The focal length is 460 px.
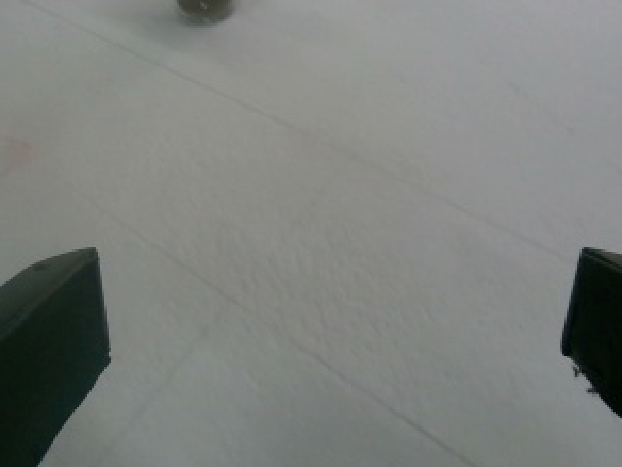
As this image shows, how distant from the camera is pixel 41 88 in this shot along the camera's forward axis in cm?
27.0

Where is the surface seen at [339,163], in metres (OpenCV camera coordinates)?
(0.014, -0.034, 0.228)

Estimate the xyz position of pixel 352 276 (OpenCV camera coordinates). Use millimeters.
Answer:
(17, 18, 197)

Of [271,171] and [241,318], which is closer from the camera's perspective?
[241,318]

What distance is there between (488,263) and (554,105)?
102 millimetres

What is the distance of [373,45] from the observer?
272mm

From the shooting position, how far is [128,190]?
0.227 metres

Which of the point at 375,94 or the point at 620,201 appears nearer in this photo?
the point at 620,201

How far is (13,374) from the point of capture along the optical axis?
0.198ft

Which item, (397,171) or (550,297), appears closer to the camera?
(550,297)

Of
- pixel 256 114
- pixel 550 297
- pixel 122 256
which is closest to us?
pixel 550 297

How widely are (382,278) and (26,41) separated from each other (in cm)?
27.8

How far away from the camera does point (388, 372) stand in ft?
0.577

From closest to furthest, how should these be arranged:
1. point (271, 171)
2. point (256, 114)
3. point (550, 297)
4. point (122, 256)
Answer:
point (550, 297), point (122, 256), point (271, 171), point (256, 114)

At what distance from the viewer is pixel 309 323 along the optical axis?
18.7 centimetres

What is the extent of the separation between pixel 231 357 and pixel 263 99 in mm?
143

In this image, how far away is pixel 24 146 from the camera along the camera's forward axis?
0.246 metres

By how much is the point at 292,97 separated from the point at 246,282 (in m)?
0.112

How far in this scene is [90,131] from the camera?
249mm

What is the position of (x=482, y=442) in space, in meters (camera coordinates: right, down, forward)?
(0.059, 0.072, 0.162)

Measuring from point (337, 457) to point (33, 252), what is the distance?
16.4 centimetres

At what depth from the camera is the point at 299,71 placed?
0.866ft

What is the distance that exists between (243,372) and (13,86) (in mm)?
231
